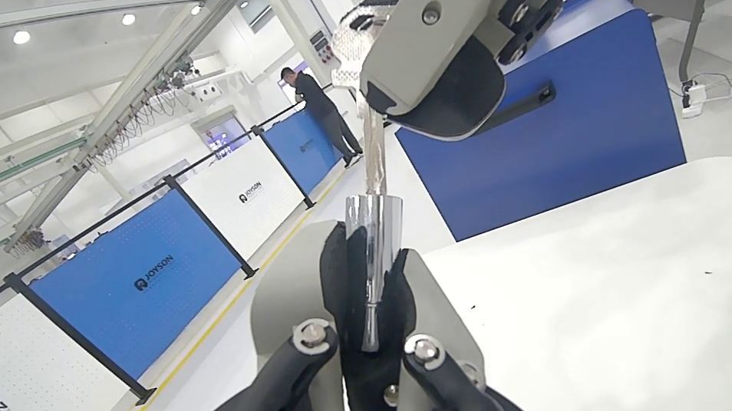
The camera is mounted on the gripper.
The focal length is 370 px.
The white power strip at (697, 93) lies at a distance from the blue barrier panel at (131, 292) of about 448.1 centimetres.
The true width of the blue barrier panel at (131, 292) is 153.1 centimetres.
